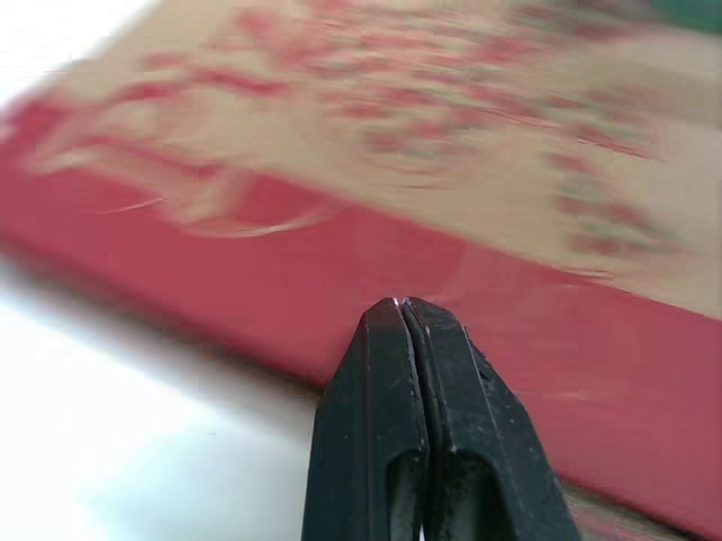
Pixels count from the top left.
Input: pixel column 489, row 308 vs pixel column 494, row 59, which is further away
Output: pixel column 494, row 59
Input: pixel column 693, row 316 vs pixel column 536, row 131, which is further away
Output: pixel column 536, row 131
Input: How far back from the lens is pixel column 196, row 381 in mm?
Output: 104
Input: Estimate, in the real 3D scene, the distance from pixel column 619, row 256 to pixel column 693, row 316. (Unit: mm)
Output: 20
Input: How far off is pixel column 196, row 381 from pixel column 494, row 59 in mm?
Output: 133
Input: What distance separates pixel column 536, row 131 from pixel column 489, row 308 in mm?
Output: 61
Input: Depth estimate for pixel column 619, row 256, please. (Unit: mm)
Output: 109
Input: For this image, determine the depth of pixel column 610, row 175. (Unit: mm)
Output: 121
